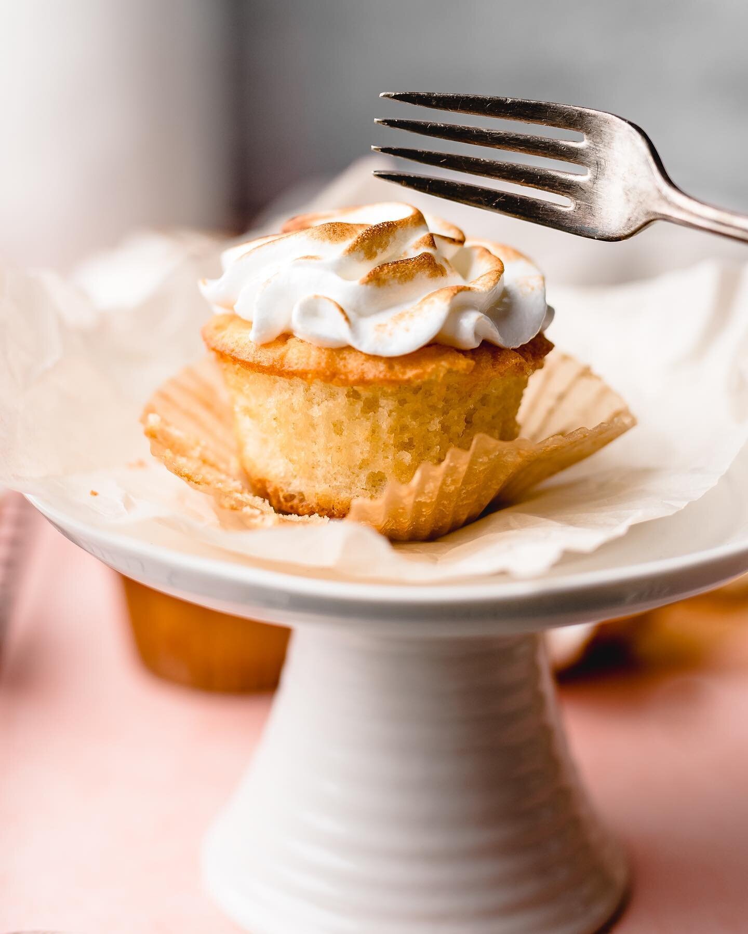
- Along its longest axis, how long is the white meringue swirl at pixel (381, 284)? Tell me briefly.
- around 6.9 centimetres
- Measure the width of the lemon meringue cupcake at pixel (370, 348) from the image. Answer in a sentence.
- I'd say 6.8 centimetres.
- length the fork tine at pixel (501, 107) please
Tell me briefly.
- Roughly 4.4 centimetres.
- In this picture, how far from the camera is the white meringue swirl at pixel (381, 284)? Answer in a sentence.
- I'd say 31.2 centimetres.
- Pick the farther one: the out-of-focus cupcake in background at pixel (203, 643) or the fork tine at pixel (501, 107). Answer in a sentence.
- That's the out-of-focus cupcake in background.
